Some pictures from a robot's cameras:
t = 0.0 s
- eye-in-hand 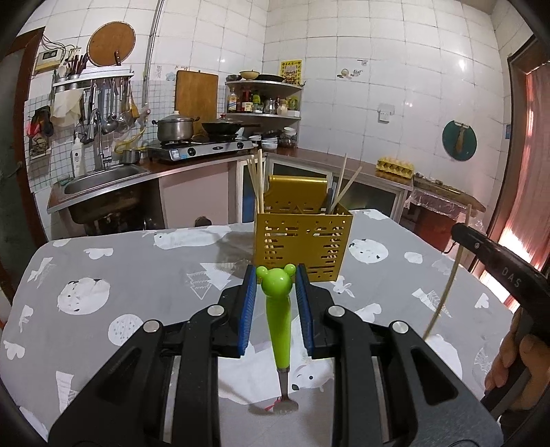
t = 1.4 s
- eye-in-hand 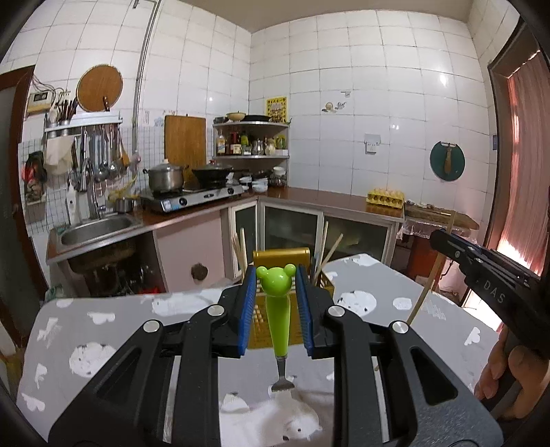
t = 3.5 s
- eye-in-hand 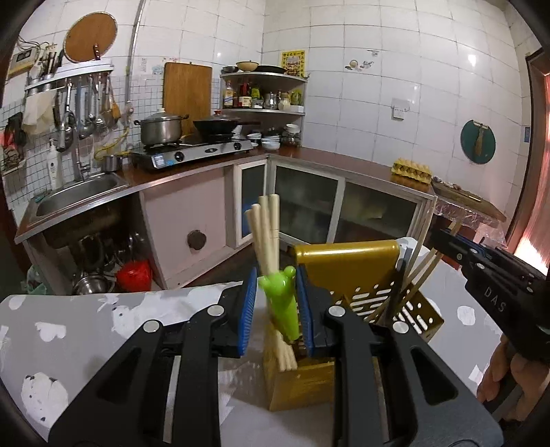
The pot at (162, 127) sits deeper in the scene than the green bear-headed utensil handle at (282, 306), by 31.4 in.
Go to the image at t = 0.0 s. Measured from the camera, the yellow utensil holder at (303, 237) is 12.8 in away.
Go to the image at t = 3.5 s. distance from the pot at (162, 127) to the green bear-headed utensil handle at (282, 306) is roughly 44.0 in
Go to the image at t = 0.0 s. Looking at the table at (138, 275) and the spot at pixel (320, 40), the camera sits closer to the table at (138, 275).
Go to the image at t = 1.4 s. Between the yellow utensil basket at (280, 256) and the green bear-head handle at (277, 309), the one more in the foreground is the green bear-head handle.
